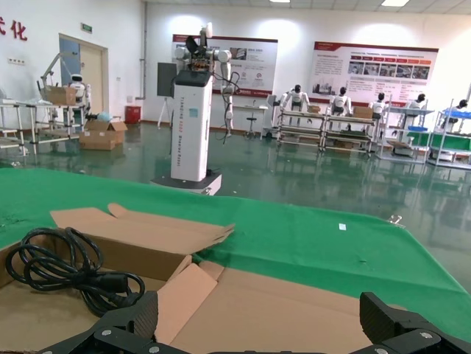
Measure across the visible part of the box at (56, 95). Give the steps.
Real size ≈ 54.4 cm
Opposite edges: (41, 94), (75, 97)
Size in pixels = √((75 − 41)² + (97 − 94)²) = 34 px
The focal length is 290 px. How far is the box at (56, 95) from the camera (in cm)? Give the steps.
Depth = focal length × real size ÷ size in pixels = 290 × 54.4 ÷ 34 = 464.0 cm
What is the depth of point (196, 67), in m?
2.548
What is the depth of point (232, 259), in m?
0.523
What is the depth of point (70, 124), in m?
4.969
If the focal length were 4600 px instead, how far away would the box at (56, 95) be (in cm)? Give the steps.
Depth = focal length × real size ÷ size in pixels = 4600 × 54.4 ÷ 34 = 7360.0 cm
